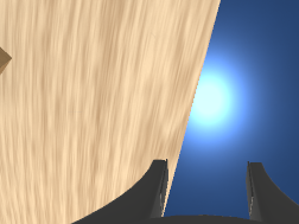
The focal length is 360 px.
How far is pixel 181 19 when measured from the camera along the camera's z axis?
0.625ft

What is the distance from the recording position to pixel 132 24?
0.20 metres

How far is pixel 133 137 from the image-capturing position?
23.6 centimetres

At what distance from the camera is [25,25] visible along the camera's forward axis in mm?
207

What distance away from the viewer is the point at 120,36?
201mm

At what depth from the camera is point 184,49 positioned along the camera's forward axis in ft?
0.65

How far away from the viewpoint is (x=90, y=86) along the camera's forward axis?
0.22 metres
